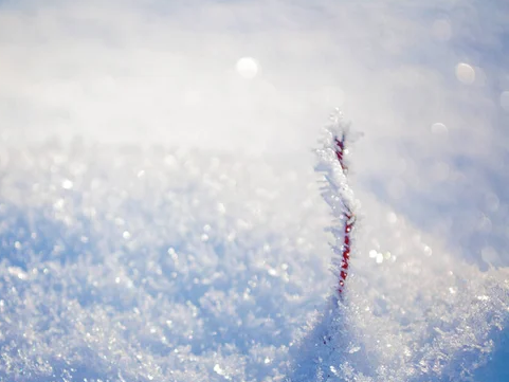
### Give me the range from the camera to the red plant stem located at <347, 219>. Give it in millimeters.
260

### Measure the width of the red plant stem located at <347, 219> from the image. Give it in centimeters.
0.3

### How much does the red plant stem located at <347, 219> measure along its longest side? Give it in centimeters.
5.2

